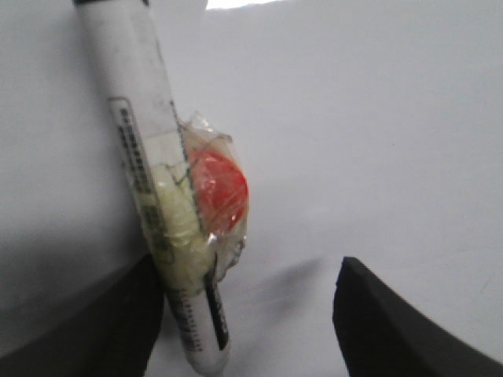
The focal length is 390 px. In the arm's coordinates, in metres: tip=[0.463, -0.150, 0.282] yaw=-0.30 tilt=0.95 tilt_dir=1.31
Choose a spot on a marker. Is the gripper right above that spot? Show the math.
Marker: at (158, 152)
Spot straight below the gripper: (251, 307)
Offset right in the picture ≈ -0.022 m
Offset up in the picture ≈ 0.016 m
Picture right, in the arm's axes = (cos(yaw), sin(yaw)) = (cos(-0.30), sin(-0.30)) = (0.955, -0.296)
Picture up, in the arm's axes = (-sin(yaw), cos(yaw)) = (0.296, 0.955)
Move = offset right × picture right + offset up × picture up = -0.022 × (0.955, -0.296) + 0.016 × (0.296, 0.955) = (-0.016, 0.022) m
Goal = tip + move = (0.463, -0.150) + (-0.016, 0.022) = (0.447, -0.128) m
Length of the move = √((-0.016)² + 0.022²) = 0.027 m
Lined up (within 0.02 m)? 0.027 ≥ 0.02, so no
